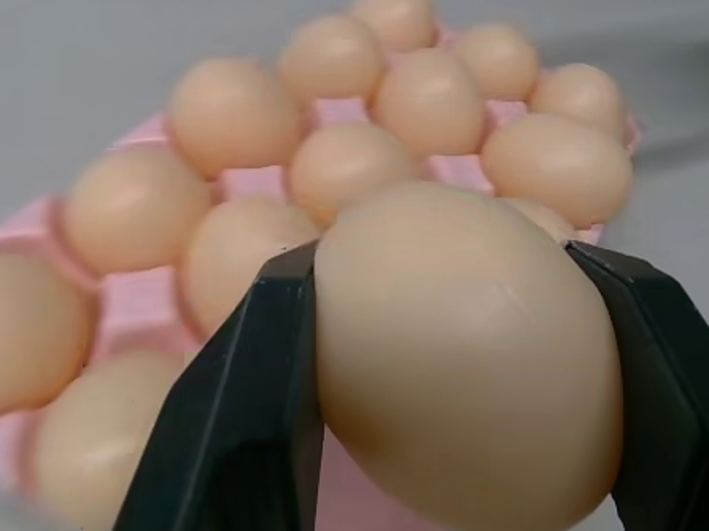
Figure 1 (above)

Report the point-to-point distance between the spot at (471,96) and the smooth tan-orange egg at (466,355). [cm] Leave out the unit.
16.4
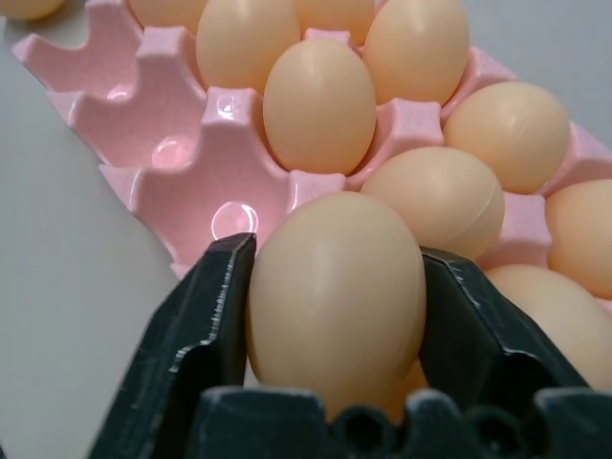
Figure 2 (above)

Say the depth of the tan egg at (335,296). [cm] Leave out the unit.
7.0
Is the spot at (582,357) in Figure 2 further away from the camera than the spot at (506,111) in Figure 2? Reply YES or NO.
NO
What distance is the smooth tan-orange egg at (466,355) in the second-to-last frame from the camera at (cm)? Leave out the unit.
7.1
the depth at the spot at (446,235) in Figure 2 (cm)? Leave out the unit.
10.4
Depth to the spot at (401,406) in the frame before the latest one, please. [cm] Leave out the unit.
7.4
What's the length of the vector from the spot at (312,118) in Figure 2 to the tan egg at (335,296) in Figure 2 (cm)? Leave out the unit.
7.1
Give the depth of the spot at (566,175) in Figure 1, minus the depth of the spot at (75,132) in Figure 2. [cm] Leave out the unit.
5.1
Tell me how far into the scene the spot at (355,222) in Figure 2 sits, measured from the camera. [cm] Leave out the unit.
7.8
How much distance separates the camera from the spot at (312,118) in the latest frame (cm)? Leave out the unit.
12.2
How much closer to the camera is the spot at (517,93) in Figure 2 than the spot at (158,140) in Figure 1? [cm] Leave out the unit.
7.5
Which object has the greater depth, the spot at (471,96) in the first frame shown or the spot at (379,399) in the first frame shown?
spot at (471,96) in the first frame shown
